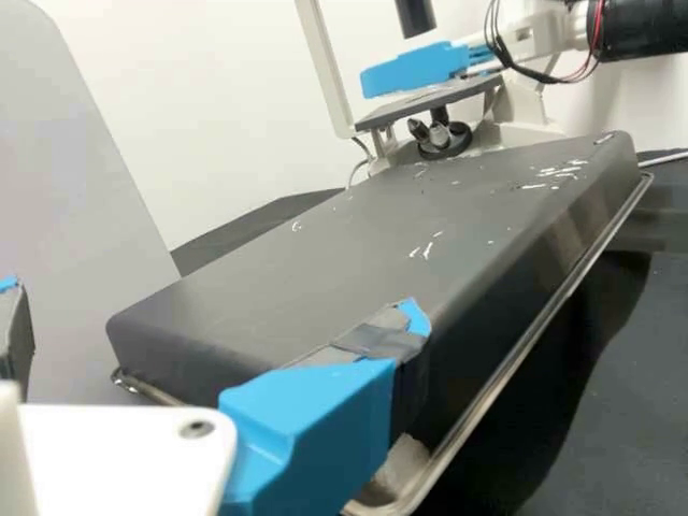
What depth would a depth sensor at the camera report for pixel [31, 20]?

32.3 cm

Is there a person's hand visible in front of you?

No, none is visible.

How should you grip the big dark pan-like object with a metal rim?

Firmly by its rim, keeping it steady

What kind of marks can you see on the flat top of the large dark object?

Short whitish scratches or scuffs

